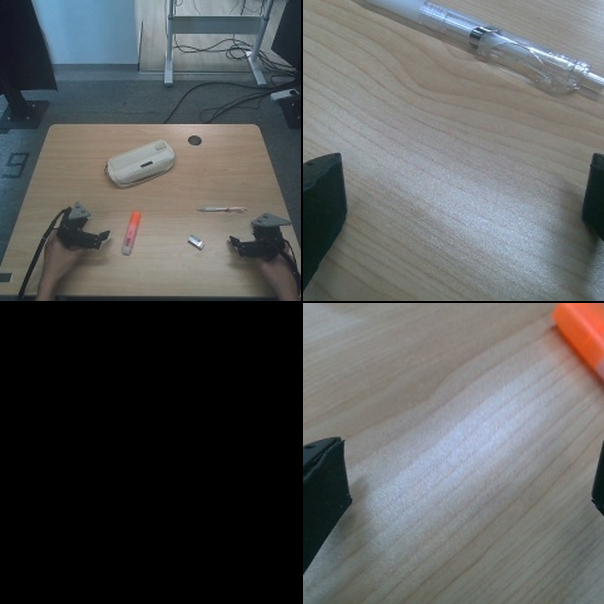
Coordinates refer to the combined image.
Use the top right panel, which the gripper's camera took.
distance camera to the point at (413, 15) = 0.141 m.
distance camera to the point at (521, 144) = 0.114 m.
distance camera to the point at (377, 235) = 0.095 m.
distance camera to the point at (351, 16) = 0.147 m.
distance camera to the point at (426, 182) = 0.105 m.
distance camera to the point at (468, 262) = 0.093 m.
